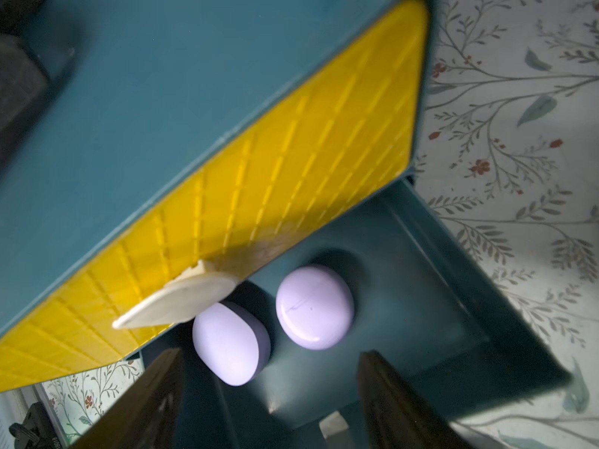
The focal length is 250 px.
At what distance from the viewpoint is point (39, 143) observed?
8.0 centimetres

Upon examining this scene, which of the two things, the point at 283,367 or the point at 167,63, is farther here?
the point at 283,367

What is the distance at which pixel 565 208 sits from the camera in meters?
0.213

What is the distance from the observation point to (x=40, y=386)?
384 millimetres

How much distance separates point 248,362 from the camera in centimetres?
16.2

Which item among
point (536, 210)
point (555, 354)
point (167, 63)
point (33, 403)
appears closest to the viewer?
point (167, 63)

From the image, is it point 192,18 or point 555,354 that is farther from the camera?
point 555,354

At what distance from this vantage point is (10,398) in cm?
40.5

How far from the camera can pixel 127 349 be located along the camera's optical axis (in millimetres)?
125

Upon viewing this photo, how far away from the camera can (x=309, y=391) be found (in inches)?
7.26

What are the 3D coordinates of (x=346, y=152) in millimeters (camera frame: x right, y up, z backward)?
(13, 19, -73)

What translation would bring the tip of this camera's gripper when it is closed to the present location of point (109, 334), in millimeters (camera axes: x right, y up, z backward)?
(-70, 6, -3)

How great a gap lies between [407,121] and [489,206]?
7.95 inches

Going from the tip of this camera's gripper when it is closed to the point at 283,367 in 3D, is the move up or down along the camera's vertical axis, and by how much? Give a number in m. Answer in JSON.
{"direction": "down", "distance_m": 0.050}

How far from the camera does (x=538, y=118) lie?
0.759 feet

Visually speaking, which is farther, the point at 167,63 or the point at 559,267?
the point at 559,267

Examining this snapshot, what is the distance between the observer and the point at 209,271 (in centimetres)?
8.5

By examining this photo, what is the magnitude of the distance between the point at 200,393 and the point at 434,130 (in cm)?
29.5

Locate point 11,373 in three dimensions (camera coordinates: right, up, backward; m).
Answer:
(-0.111, -0.054, -0.086)

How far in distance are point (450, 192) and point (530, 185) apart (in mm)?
54

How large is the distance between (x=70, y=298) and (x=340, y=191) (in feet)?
0.294

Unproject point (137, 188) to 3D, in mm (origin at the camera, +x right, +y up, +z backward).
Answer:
(-39, 8, -57)

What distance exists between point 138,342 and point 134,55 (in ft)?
0.404

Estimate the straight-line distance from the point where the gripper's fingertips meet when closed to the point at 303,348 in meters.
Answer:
0.099

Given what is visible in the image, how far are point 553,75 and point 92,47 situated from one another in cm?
32.9

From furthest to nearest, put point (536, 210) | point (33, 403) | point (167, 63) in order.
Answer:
point (33, 403) → point (536, 210) → point (167, 63)

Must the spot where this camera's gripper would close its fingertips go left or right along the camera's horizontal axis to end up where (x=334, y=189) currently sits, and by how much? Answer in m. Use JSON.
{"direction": "right", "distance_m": 0.021}
